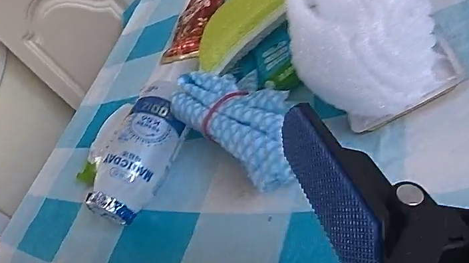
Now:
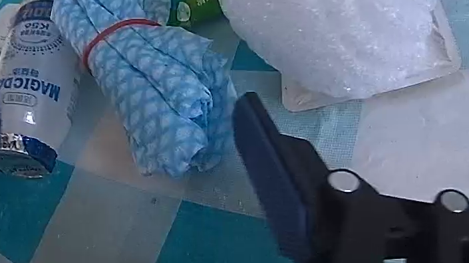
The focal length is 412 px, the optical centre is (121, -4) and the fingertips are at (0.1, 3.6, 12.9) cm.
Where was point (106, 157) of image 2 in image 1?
[225, 197]
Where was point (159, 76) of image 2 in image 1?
[259, 121]
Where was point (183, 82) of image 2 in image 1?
[274, 119]
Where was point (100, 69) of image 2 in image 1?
[218, 130]
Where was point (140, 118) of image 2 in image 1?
[253, 150]
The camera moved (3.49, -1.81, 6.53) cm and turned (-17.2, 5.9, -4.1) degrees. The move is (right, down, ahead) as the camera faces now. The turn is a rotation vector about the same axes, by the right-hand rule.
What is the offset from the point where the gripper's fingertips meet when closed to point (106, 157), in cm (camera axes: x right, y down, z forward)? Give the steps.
Match in image 1: (225, 197)
Lens distortion: too large to triangulate
Depth ≈ 16.6 cm
Right of the camera ≈ -0.6 cm
Down from the camera ≈ 6.9 cm
Offset = (right, down, depth) - fingertips = (-0.6, 6.9, 16.6) - (0.1, 3.6, 12.9) = (-0.7, 3.3, 3.7) cm
Between the fingers? no
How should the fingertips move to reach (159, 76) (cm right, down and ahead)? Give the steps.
Match in image 1: (259, 121)
Lens distortion: too large to triangulate
Depth ≈ 13.0 cm
Right of the camera = (x - centre x) · depth / focal length = (159 - 121) · 13.0 / 412 = 1.2 cm
Down from the camera = (y - centre y) · depth / focal length = (76 - (-4)) · 13.0 / 412 = 2.5 cm
Offset = (right, down, depth) - fingertips = (1.2, 2.5, 13.0) - (0.1, 3.6, 12.9) = (1.1, -1.1, 0.1) cm
Between the fingers? maybe
